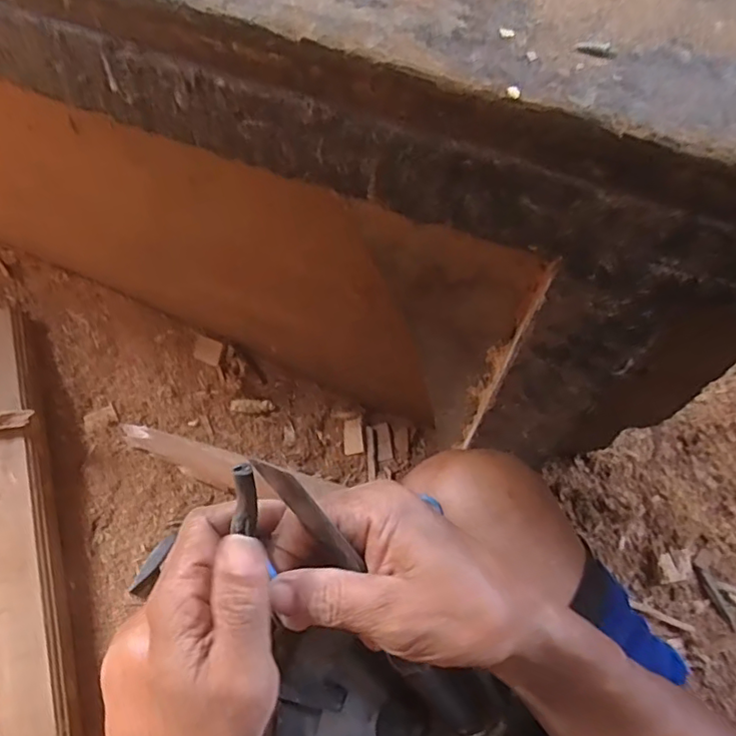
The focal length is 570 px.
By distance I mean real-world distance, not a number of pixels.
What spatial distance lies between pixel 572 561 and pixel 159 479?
57.8 centimetres

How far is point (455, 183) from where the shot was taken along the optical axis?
1.034 ft

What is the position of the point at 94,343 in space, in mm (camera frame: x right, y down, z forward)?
(-431, -34, 860)

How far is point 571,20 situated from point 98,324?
2.545ft

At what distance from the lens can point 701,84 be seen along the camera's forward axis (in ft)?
0.907

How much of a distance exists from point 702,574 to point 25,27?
87.1cm

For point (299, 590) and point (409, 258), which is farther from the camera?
point (409, 258)

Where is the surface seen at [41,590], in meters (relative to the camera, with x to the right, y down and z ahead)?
(-0.406, 0.276, 0.645)

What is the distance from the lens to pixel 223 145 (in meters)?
0.345

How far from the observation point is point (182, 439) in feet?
2.625

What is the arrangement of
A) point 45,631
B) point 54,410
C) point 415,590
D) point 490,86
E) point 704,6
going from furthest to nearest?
point 54,410, point 45,631, point 704,6, point 490,86, point 415,590

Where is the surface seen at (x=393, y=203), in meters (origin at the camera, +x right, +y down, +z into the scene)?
(0.011, -0.090, 0.337)

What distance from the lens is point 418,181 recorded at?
32.1 cm

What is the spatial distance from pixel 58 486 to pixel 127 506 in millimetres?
109

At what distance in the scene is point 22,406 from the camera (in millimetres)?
762

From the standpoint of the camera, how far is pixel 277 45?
0.931 ft

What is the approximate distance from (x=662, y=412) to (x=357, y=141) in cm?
47.1

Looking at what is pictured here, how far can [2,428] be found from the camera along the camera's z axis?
0.719 metres

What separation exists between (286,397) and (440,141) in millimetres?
589

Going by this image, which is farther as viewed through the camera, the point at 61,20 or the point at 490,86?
the point at 61,20

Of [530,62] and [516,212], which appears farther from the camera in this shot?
[516,212]

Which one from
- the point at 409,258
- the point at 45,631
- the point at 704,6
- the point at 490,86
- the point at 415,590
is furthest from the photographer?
the point at 45,631

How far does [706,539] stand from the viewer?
773 millimetres
